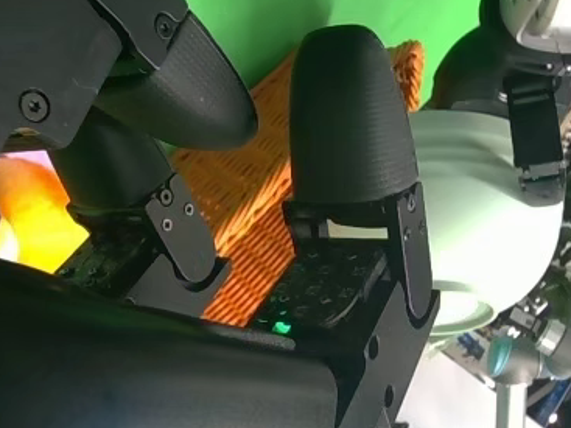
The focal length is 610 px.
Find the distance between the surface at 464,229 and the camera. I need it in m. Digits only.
0.373
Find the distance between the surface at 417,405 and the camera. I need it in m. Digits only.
2.024
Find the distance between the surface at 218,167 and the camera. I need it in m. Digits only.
0.387
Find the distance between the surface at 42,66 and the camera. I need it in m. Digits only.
0.075
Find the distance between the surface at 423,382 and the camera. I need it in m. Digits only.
2.075
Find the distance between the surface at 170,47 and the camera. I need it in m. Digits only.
0.090
